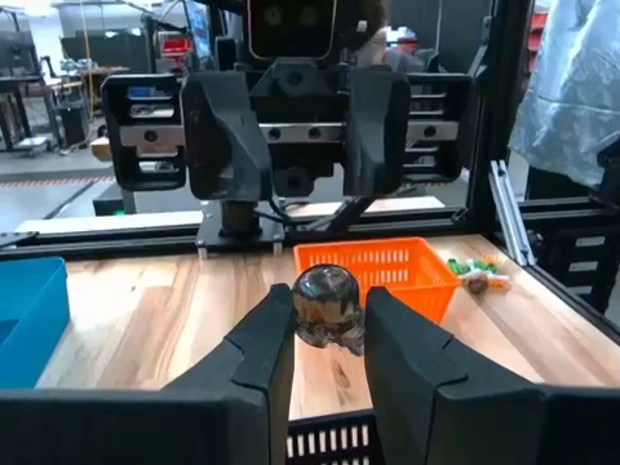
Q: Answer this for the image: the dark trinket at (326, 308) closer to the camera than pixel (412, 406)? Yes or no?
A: No
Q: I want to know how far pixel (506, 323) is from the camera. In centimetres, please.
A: 43.7
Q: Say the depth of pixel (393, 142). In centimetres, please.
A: 18.8
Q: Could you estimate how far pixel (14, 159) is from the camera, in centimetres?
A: 484.2
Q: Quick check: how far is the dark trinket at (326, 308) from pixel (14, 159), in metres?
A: 6.001
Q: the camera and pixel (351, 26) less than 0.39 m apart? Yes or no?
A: Yes
